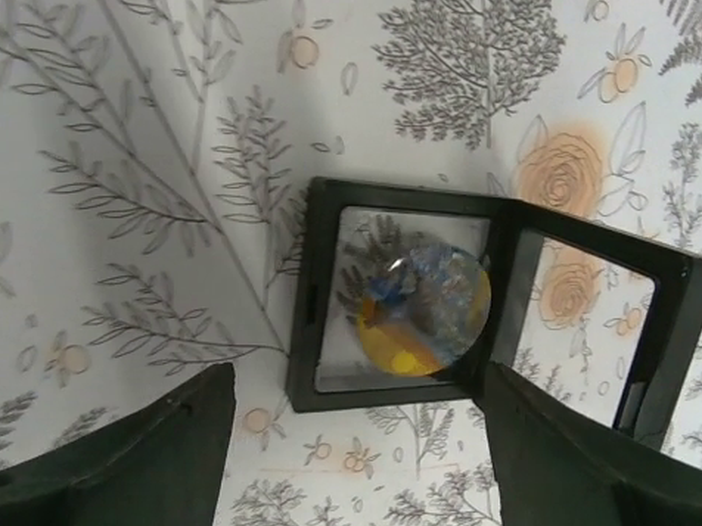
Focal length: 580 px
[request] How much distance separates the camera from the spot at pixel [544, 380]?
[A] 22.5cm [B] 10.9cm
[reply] A
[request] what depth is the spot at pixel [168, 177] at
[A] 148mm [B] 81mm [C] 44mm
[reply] A
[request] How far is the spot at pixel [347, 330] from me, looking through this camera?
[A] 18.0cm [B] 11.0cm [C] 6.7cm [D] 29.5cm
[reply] A
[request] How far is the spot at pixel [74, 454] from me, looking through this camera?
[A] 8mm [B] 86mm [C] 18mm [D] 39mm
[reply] B
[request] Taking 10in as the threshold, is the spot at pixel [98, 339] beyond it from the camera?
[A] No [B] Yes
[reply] A
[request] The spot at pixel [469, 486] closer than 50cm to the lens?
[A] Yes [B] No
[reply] A
